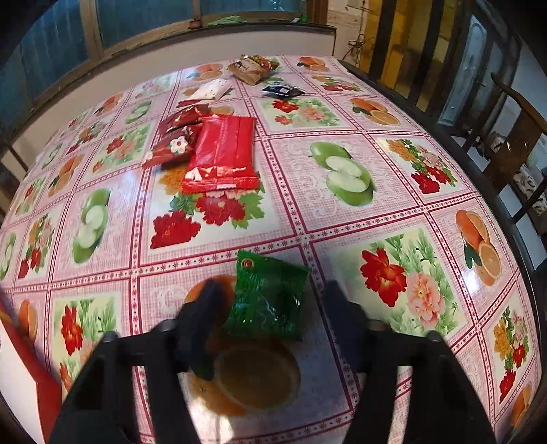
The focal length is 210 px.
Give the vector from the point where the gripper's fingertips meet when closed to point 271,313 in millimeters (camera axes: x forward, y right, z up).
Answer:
(-24, 0, -10)

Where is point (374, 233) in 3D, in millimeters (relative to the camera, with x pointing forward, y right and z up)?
(142, 75, -3)

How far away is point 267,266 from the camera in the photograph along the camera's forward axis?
11.7 cm

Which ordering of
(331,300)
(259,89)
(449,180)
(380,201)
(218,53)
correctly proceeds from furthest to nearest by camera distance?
(218,53)
(259,89)
(449,180)
(380,201)
(331,300)

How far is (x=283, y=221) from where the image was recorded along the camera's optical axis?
0.147 metres

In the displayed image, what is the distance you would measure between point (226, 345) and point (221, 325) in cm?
1.2

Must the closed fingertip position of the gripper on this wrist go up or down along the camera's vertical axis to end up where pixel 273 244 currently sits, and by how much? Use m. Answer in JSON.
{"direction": "up", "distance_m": 0.025}

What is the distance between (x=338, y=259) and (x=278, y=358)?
0.073 m

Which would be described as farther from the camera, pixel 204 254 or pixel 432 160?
pixel 432 160

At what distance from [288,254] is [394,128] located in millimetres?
240

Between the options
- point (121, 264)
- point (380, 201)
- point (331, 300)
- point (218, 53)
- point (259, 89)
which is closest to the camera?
point (331, 300)

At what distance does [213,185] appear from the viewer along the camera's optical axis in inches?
6.19

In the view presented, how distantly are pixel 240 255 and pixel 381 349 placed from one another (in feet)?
0.292

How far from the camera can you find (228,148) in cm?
17.1

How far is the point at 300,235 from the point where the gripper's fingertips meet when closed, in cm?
3.7

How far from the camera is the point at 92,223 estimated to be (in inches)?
5.68

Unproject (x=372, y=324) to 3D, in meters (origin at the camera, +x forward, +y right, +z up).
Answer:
(0.078, 0.044, -0.042)

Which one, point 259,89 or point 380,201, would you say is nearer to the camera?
point 380,201

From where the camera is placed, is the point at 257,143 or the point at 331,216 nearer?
the point at 331,216

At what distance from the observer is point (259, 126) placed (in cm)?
21.3

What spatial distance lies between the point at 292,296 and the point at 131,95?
0.501 m

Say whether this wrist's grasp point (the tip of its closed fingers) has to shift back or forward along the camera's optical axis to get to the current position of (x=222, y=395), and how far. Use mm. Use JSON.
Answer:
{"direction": "back", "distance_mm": 44}

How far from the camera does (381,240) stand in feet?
0.455

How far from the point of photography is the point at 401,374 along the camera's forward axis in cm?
8.9

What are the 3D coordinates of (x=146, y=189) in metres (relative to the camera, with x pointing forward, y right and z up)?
(0.163, -0.114, 0.036)

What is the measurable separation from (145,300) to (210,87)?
0.982 feet

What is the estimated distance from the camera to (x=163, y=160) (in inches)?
6.36
